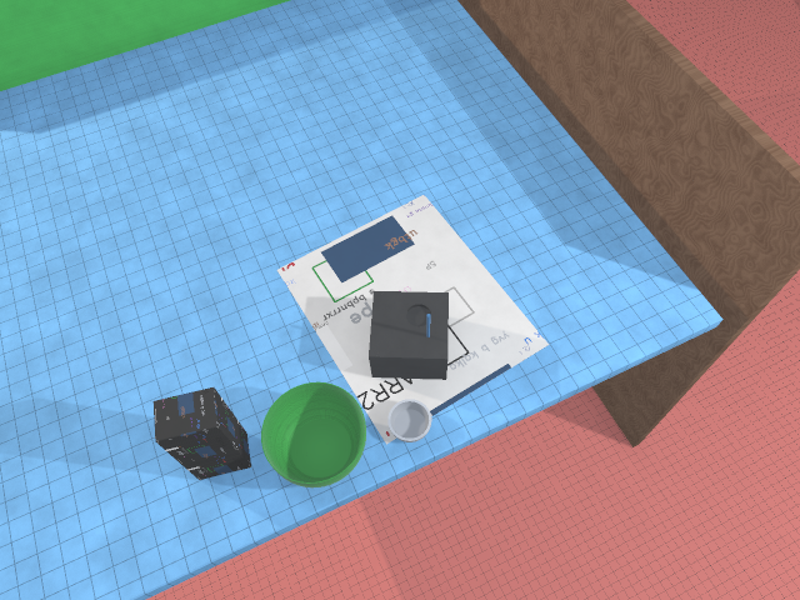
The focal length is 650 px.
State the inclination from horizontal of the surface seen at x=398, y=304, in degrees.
0°
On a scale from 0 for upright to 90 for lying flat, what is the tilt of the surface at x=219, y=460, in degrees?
0°
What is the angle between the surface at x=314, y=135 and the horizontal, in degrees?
0°
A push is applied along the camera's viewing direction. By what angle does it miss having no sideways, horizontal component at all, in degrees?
30°
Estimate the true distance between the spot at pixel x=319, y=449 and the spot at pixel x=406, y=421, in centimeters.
13.0 centimeters
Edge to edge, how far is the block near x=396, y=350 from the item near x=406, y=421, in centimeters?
4.1 centimeters
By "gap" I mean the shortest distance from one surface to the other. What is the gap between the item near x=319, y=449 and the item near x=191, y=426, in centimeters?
3.1 centimeters
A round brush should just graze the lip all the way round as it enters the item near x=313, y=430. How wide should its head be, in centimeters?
13.6 centimeters
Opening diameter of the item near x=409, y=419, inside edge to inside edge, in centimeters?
5.4 centimeters
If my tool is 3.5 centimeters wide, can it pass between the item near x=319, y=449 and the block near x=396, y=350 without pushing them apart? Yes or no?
Yes
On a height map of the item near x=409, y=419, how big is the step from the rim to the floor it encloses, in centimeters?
1.9 centimeters
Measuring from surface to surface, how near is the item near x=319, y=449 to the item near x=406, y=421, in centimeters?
3.7 centimeters
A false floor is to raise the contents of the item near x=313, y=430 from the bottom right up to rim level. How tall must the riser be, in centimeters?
7.2 centimeters
